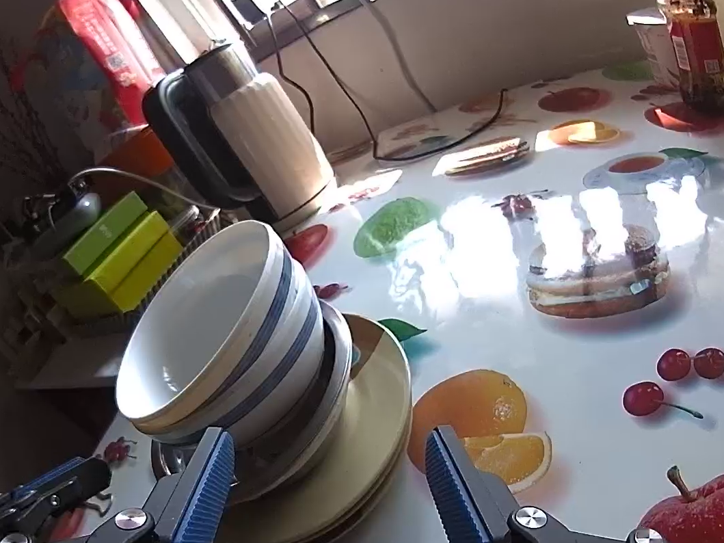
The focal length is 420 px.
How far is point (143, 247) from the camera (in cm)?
55.9
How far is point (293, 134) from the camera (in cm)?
45.9
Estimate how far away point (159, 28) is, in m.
0.60
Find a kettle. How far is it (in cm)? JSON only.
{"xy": [241, 143], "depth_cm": 43.5}
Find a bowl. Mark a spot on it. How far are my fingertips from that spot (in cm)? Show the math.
Where the fingertips would meet: at (329, 441), depth ≈ 12.9 cm
Bowl: at (230, 338), depth ≈ 14.4 cm
Forward = object depth − fingertip depth = 14.4 − 12.9 = 1.5 cm
Right of the fingertips ≈ -3.5 cm
Down from the fingertips ≈ -3.2 cm
Distance = √(forward² + right² + down²) = √(1.5² + (-3.5)² + (-3.2)²) = 5.0 cm
